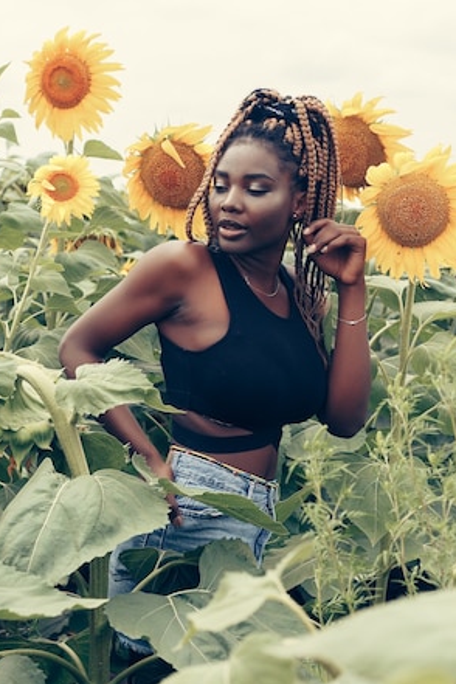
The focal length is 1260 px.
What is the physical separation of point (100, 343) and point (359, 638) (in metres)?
1.71

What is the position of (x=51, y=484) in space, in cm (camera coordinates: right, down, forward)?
(-26, 21, 183)

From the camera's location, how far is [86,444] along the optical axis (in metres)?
2.10

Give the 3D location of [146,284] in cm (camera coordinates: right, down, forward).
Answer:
(-14, -10, 224)

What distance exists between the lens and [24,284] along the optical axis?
3.12 metres

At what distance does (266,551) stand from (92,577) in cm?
61

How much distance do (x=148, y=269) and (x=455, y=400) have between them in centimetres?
78

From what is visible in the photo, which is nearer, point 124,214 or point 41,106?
point 41,106

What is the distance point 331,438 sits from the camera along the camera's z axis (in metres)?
2.83

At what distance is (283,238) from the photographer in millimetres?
2347

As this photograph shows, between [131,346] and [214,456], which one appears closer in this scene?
[214,456]

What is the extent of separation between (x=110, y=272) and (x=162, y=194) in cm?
63

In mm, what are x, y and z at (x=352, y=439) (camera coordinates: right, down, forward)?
(273, 213, 2757)

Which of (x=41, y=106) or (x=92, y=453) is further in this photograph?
(x=41, y=106)

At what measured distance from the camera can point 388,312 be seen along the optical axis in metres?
3.73

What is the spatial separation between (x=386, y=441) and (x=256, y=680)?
34.8 inches

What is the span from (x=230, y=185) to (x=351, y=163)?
43 centimetres

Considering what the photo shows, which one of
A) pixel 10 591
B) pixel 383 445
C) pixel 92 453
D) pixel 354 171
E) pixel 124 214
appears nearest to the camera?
pixel 10 591

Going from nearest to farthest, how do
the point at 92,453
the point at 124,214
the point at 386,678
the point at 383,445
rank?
the point at 386,678 < the point at 383,445 < the point at 92,453 < the point at 124,214

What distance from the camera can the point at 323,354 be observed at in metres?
2.39

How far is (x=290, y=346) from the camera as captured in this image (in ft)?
7.51

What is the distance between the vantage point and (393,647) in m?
0.62

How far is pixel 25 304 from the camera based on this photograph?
284 centimetres
